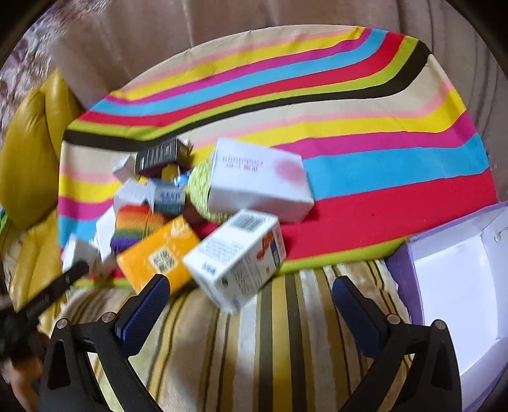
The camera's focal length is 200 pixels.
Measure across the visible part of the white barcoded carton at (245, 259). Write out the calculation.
Physical size ≈ 5.4 cm
Opposite edges: (217, 228), (266, 282)
Apparent size = √((266 − 217)² + (282 − 228)²) = 73 px
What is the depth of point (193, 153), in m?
0.297
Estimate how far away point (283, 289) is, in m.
0.135
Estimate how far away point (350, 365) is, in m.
0.075
